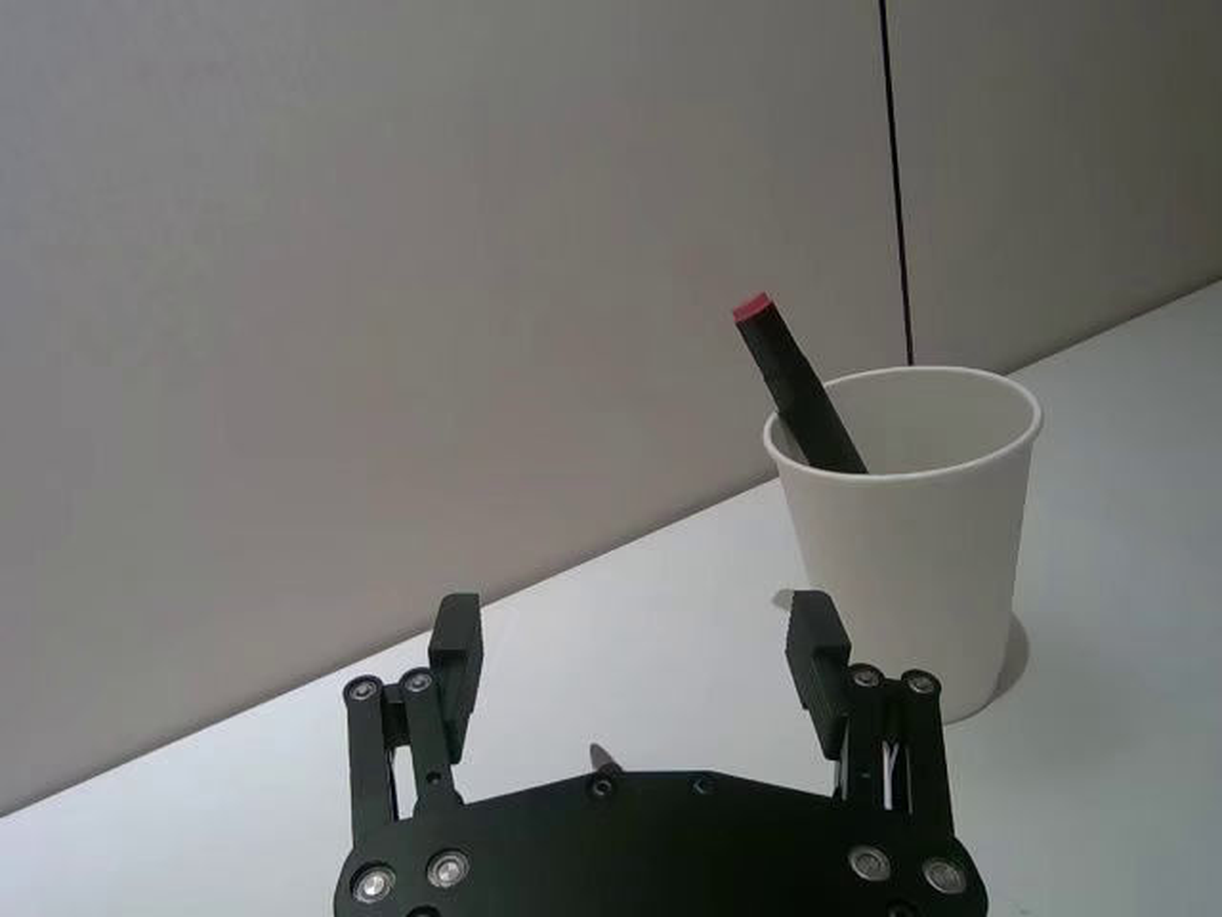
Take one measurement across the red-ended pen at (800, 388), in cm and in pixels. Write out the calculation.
Actual size ~ 1.7 cm
Edges: (775, 403), (817, 380)
Size in pixels = sqrt((817 - 775)**2 + (403 - 380)**2) = 48 px
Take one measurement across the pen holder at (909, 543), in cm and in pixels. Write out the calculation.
Actual size ~ 7.3 cm
Edges: (791, 518), (1017, 554)
Size in pixels = sqrt((1017 - 791)**2 + (554 - 518)**2) = 229 px
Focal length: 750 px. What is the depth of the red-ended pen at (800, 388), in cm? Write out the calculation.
Distance from the camera = focal length * actual size / size in pixels = 750 * 1.7 / 48 = 26.6 cm
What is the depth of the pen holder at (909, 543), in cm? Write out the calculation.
Distance from the camera = focal length * actual size / size in pixels = 750 * 7.3 / 229 = 23.9 cm
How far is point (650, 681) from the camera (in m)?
0.333
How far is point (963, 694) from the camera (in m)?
0.267
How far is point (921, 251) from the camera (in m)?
0.467
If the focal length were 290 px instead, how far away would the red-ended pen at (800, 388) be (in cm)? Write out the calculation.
Distance from the camera = focal length * actual size / size in pixels = 290 * 1.7 / 48 = 10.3 cm
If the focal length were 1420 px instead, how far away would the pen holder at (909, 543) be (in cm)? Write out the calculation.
Distance from the camera = focal length * actual size / size in pixels = 1420 * 7.3 / 229 = 45.3 cm
